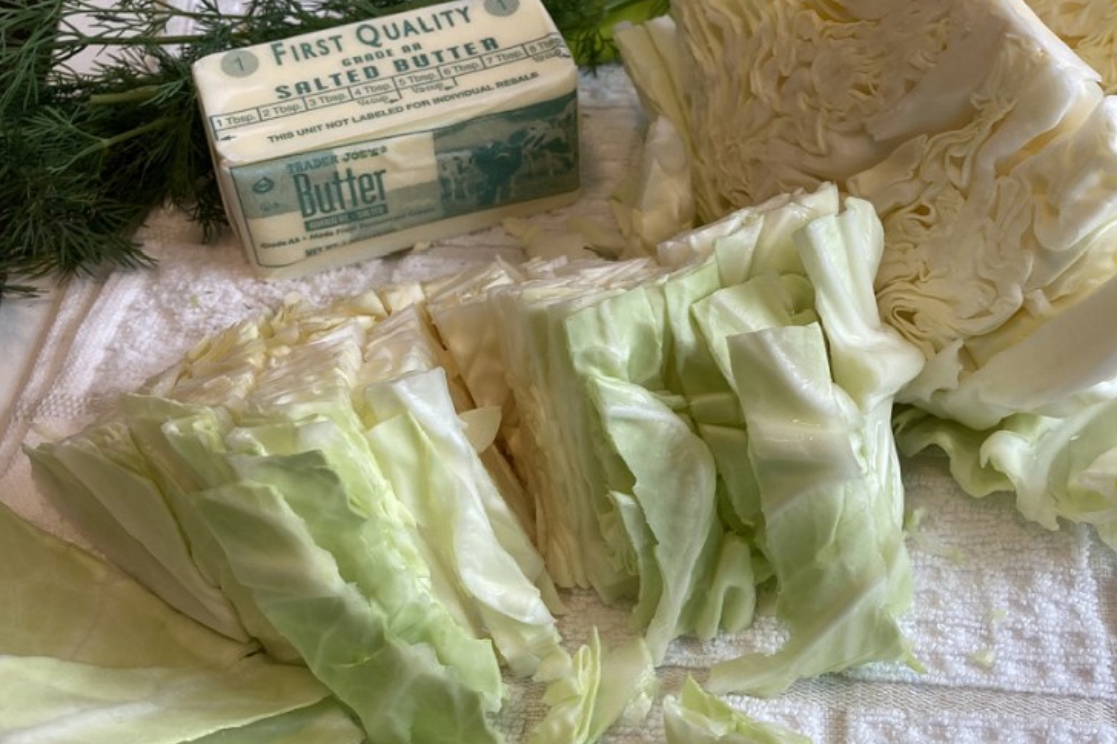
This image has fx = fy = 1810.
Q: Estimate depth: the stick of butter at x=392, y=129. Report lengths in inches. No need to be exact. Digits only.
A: 15
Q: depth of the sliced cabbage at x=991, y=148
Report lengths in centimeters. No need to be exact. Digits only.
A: 32
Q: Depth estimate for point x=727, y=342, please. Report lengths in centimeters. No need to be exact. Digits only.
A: 32
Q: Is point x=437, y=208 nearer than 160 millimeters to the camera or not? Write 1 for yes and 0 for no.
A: 0
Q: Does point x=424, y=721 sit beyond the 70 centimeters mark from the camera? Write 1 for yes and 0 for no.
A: 0
